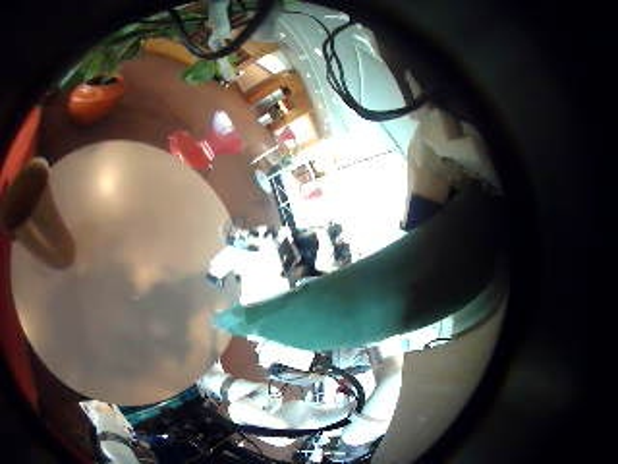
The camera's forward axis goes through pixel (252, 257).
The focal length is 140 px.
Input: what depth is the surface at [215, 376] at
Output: 43.7 cm
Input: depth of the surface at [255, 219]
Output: 247.4 cm
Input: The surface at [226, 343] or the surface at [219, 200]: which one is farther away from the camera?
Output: the surface at [219, 200]
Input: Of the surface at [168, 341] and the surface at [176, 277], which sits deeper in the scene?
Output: the surface at [176, 277]
